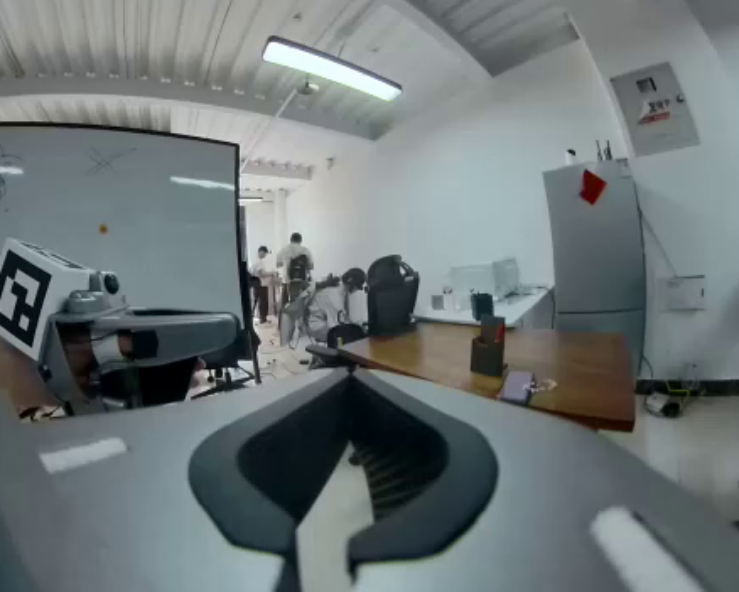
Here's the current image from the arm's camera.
depth reading for the table at x=555, y=375: 0.64 m
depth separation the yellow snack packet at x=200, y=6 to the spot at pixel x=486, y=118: not in frame
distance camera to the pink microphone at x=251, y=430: no pink microphone visible
